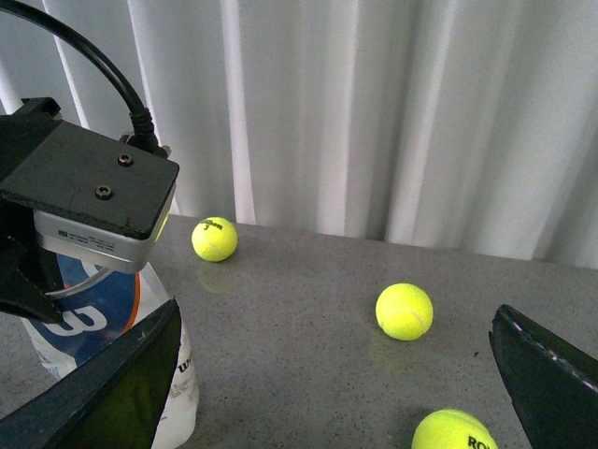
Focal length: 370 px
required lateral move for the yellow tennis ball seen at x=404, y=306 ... right
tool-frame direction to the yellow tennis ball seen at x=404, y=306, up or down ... down
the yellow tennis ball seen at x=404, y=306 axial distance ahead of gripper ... 9.9 inches
